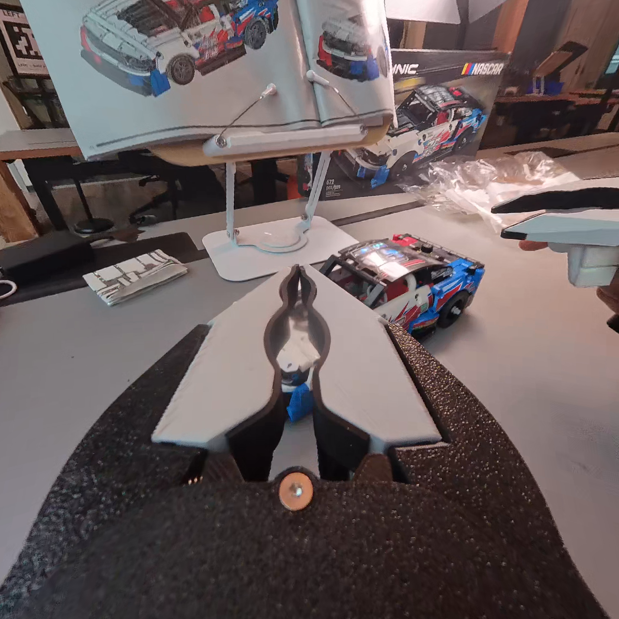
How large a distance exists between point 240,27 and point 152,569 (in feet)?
1.398

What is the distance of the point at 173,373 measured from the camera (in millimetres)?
79

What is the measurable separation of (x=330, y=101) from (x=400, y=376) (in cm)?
38.1

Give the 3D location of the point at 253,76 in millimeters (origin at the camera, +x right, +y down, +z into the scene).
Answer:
(-61, -253, 315)

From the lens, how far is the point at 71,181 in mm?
3077

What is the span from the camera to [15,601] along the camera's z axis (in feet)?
0.143

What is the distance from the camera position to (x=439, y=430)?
0.068m

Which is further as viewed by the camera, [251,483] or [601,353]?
[601,353]

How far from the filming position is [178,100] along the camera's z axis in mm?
280

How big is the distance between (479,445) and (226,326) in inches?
2.88

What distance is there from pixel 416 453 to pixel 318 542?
0.089 ft

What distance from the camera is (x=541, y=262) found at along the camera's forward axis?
0.444 m

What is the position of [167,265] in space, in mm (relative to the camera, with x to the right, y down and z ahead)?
(-186, -58, 388)

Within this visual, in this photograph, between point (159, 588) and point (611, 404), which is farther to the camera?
point (611, 404)

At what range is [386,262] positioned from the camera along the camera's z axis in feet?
0.939

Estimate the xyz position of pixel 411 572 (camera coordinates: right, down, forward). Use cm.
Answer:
(1.5, 3.8, 4.5)

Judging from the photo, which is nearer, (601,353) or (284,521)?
(284,521)

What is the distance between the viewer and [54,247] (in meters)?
0.405

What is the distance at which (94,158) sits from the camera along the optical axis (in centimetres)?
28.2

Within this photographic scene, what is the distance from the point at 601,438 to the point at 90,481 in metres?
0.318
